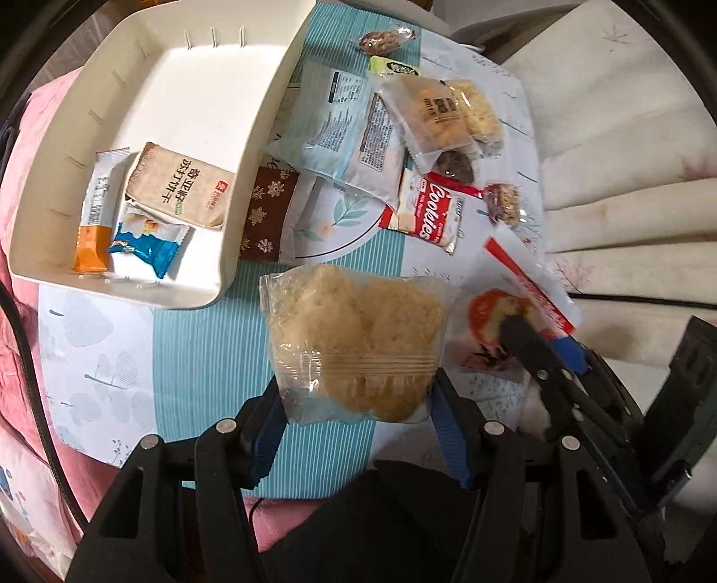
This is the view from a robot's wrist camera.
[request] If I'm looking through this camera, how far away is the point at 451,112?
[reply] 21.4 centimetres.
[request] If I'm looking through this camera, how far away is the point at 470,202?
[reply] 28.3 centimetres.
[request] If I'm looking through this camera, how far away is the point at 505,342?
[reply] 14.3 centimetres.
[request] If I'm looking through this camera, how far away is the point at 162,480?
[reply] 4.9 centimetres.
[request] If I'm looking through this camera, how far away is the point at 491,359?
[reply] 15.9 centimetres.
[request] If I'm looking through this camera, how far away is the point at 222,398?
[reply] 22.8 centimetres.
